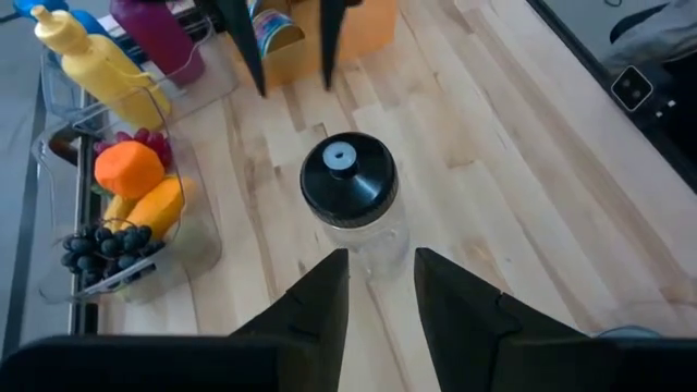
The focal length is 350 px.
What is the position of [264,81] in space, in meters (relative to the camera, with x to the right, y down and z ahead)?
(-0.050, -0.067, 0.199)

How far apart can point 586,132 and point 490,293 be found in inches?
18.05

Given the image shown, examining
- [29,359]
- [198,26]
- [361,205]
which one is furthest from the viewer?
[198,26]

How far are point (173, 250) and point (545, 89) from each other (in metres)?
0.515

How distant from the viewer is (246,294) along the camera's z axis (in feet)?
1.412

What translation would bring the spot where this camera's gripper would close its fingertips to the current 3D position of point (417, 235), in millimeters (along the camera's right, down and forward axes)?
(69, 24, 312)

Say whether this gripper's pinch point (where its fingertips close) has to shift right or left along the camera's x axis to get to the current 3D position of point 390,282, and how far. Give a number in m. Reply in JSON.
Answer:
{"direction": "right", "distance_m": 0.034}

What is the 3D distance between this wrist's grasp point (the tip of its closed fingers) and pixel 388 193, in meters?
0.122

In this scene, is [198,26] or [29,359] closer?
[29,359]

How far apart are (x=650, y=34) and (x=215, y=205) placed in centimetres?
63.0

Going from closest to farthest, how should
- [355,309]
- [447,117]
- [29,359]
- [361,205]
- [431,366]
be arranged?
[29,359]
[361,205]
[431,366]
[355,309]
[447,117]

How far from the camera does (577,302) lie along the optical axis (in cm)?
36.2

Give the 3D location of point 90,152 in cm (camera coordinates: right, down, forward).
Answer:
(-41.4, -7.4, 55.5)

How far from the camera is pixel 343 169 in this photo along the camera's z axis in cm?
21.5

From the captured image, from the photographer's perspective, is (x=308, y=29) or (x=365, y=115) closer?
(x=365, y=115)

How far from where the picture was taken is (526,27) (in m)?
0.520

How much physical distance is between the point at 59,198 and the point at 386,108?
50.6 cm

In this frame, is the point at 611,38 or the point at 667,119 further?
the point at 611,38

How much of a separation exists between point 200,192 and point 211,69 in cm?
23.5

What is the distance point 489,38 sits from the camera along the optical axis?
52.4cm

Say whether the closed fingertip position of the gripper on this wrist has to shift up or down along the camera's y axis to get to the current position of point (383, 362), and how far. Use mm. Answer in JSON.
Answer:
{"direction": "down", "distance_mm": 153}

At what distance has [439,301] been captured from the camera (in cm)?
8.4

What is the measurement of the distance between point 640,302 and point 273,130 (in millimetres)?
489

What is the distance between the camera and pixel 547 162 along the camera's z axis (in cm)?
42.9

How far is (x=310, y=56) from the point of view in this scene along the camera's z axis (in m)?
0.526

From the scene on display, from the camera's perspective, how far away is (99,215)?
1.695 feet

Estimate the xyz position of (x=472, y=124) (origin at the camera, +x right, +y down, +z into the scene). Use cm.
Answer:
(16.1, -10.0, 47.0)
